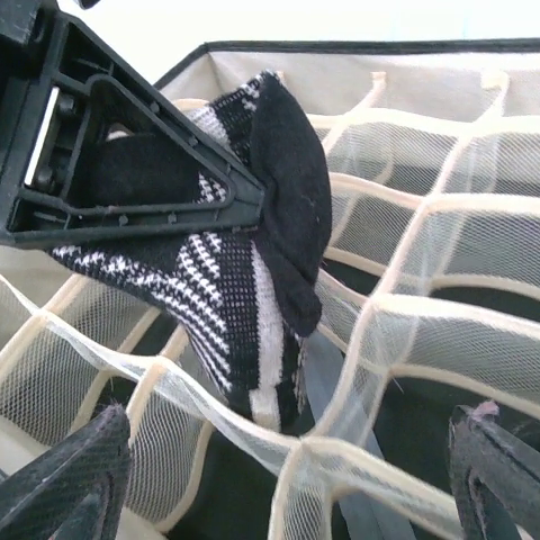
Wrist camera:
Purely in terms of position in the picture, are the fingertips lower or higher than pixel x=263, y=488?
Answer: higher
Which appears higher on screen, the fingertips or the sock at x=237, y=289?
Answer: the sock at x=237, y=289
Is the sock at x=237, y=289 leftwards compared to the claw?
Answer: yes
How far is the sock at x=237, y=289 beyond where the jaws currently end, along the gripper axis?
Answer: 2.2 in
